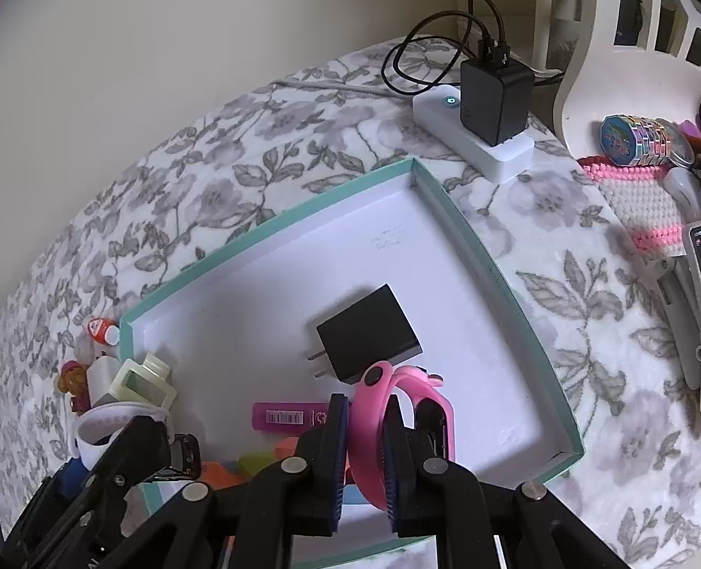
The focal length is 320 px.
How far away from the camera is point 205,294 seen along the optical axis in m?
0.260

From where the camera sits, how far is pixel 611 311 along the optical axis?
6.91 inches

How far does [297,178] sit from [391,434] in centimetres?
25.7

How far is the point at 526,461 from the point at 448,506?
0.143 metres

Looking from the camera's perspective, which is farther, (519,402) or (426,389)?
(519,402)

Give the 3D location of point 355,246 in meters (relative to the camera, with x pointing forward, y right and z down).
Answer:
(0.241, 0.003, -0.028)

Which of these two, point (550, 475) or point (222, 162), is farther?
point (222, 162)

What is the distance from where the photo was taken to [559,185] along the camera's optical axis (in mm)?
226

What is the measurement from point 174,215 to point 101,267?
134mm

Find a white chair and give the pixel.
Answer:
[631,30]

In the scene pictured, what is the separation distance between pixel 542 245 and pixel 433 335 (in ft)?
0.362

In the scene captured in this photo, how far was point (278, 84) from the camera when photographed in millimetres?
388

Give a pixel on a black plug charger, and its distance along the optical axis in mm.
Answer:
(367, 340), 180 mm

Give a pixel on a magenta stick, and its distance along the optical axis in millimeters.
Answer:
[291,415], 187 millimeters

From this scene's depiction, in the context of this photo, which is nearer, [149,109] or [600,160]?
[600,160]

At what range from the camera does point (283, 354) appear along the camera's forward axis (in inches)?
8.67

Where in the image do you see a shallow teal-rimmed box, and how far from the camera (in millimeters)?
[480, 249], 192 millimeters

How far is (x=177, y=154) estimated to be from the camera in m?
0.381

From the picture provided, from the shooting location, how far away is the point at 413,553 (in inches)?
5.71

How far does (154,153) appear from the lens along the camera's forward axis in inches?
16.02

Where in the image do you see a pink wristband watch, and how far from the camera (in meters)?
(386,395), 0.106 meters

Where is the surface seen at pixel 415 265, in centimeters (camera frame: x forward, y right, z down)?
(22.4, 4.6, -1.4)
